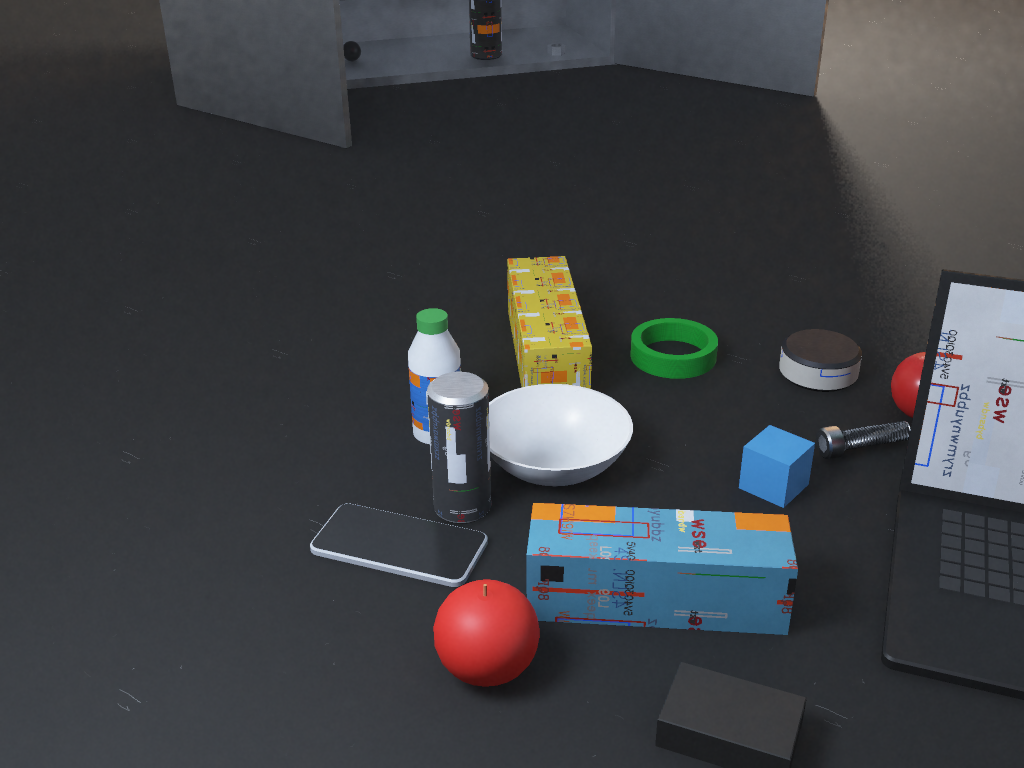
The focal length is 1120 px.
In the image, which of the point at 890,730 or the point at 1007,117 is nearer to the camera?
the point at 890,730

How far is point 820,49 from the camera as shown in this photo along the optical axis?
2049 millimetres

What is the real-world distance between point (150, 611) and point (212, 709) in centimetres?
13.0

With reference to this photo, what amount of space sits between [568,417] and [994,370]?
39.8 centimetres

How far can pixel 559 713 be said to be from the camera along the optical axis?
82.2 centimetres

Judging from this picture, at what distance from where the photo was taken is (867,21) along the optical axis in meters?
2.589

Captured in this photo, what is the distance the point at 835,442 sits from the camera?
107.6 centimetres

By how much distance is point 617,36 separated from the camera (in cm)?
226.8

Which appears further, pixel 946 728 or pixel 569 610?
pixel 569 610

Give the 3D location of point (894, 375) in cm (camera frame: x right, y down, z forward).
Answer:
(39.3, -0.9, 114.5)

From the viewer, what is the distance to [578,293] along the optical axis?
1408 mm

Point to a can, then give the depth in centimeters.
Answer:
(820, 360), 118.9 centimeters

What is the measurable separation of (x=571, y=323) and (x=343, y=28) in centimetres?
145.0

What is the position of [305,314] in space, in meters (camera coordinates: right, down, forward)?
(-0.253, -0.085, 1.367)

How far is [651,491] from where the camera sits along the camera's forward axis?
3.452 feet

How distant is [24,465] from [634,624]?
62.4 centimetres

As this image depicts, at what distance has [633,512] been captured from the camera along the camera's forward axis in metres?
0.912

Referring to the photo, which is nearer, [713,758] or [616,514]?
[713,758]
